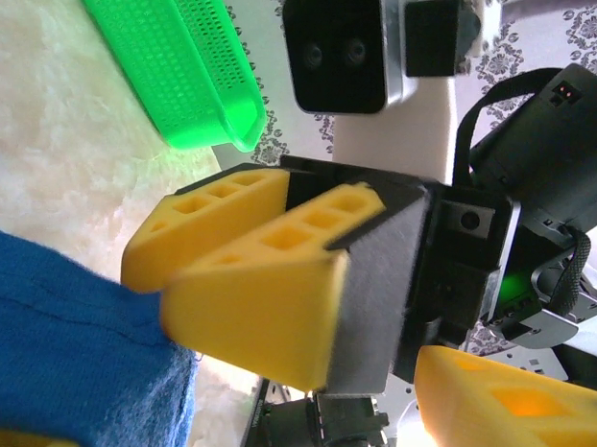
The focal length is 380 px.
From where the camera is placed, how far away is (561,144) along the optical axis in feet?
0.518

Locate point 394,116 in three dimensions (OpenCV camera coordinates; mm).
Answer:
(34, -38, 134)

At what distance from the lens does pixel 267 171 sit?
13.6 cm

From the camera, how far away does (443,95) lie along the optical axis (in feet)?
0.404

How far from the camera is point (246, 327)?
0.078 m

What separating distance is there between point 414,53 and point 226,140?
362mm

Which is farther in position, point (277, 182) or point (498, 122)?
point (498, 122)

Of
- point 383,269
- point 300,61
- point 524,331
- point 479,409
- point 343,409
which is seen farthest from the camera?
point 343,409

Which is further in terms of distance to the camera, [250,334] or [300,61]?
[300,61]

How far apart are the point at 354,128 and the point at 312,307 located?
0.089 metres

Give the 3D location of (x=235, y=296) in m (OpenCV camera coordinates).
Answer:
(-0.013, 0.015, 0.077)

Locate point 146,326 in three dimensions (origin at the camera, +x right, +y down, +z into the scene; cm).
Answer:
(-3.3, 2.2, 8.1)

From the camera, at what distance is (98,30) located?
0.409 meters

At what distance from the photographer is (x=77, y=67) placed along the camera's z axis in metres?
0.354

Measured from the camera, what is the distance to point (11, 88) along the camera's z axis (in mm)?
274

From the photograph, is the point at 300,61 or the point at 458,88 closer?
the point at 300,61

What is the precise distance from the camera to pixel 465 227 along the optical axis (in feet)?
0.402

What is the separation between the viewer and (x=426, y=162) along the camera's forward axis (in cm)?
13.4

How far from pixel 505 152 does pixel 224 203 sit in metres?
0.134

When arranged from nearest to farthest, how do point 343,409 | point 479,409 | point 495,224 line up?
point 479,409 → point 495,224 → point 343,409

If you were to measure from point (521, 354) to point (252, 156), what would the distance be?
1.649 feet

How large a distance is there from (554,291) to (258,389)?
0.382m

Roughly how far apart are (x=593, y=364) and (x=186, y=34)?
0.522 metres
